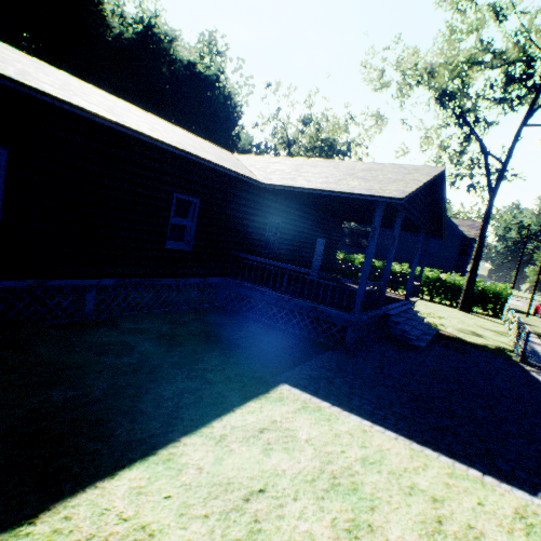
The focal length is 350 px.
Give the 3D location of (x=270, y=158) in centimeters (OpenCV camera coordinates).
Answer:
(1, -550, 1693)

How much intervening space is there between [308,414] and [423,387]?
3.93 metres

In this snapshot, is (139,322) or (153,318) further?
(153,318)

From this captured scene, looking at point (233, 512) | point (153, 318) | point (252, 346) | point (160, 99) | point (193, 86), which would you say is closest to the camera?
point (233, 512)

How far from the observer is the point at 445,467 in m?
5.24

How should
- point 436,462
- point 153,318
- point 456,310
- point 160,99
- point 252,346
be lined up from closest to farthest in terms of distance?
point 436,462, point 252,346, point 153,318, point 456,310, point 160,99

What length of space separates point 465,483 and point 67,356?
6.90 m

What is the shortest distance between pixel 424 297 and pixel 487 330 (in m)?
12.0

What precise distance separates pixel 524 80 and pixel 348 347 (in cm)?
2270

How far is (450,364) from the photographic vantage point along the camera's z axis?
10886 mm

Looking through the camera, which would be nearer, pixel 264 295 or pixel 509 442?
pixel 509 442

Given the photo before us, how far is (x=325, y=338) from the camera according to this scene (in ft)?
35.9

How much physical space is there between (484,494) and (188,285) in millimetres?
8879

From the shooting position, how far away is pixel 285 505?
153 inches

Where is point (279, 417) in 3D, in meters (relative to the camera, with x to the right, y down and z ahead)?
(0.15, 2.45, 5.75)

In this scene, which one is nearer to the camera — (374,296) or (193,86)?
(374,296)

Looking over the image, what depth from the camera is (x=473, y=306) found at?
1065 inches

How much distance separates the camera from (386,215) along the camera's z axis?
43.6 feet

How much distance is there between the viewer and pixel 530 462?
5.84 meters

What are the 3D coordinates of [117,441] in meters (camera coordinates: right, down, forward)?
(-1.96, 2.18, 4.42)

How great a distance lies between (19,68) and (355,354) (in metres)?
10.2

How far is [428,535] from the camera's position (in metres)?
3.86

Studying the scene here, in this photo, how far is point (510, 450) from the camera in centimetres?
611
